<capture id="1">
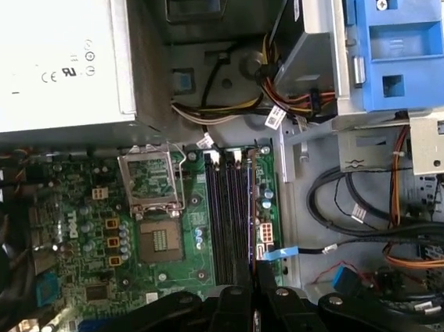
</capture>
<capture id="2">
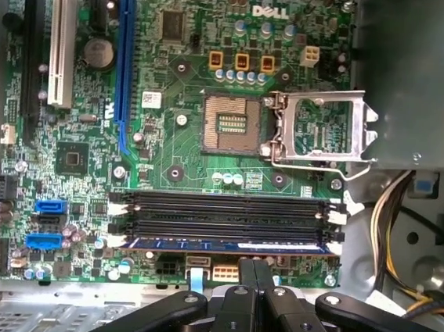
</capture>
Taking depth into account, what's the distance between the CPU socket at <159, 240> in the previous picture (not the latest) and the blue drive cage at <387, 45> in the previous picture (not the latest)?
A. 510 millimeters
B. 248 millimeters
B. 248 millimeters
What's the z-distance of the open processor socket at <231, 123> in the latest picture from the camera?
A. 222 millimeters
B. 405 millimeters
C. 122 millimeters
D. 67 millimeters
A. 222 millimeters
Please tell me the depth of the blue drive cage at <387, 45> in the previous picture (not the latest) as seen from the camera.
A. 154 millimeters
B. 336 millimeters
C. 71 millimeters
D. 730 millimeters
A. 154 millimeters
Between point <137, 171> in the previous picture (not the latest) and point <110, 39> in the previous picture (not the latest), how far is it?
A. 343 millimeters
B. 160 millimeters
B. 160 millimeters
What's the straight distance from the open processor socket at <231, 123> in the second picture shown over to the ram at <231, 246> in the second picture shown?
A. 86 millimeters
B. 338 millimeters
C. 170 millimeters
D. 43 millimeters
A. 86 millimeters
